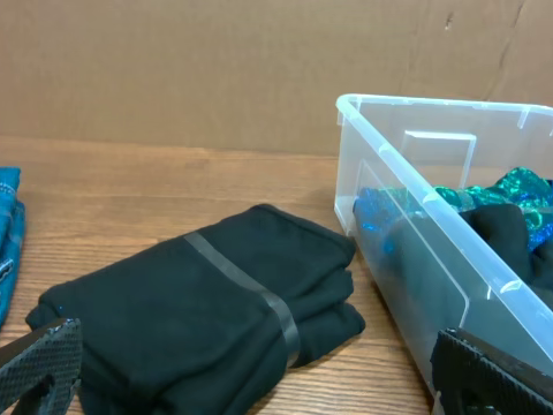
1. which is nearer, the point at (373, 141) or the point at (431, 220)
point at (431, 220)
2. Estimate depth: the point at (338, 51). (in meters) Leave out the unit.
0.550
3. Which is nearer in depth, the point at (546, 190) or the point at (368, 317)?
point at (368, 317)
